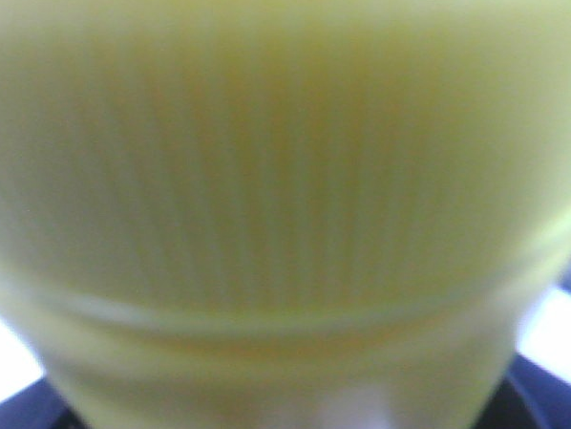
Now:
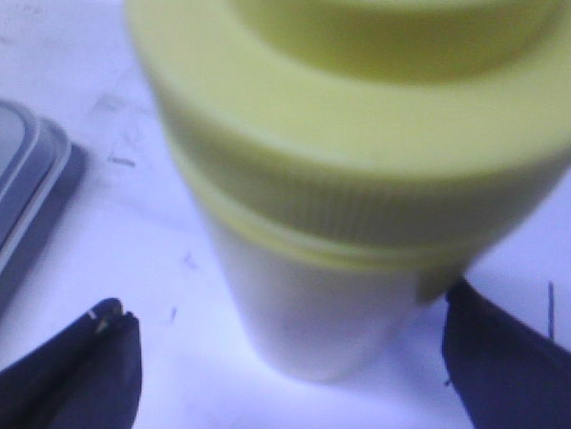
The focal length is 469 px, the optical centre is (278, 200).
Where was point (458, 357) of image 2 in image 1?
on the gripper
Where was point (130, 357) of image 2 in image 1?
on the gripper
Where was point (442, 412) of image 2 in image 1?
out of view
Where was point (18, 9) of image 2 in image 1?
out of view
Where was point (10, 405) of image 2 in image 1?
on the gripper
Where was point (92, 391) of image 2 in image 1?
on the gripper
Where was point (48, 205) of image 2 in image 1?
out of view
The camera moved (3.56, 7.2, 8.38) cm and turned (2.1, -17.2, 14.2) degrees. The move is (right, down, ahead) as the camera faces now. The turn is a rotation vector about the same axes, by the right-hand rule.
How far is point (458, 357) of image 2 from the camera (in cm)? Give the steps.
Same point in image 1: it moves with the camera, so can't triangulate
Depth by eye ≈ 10.7 cm
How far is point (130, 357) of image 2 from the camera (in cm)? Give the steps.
Same point in image 1: it moves with the camera, so can't triangulate
Depth by eye ≈ 11.1 cm
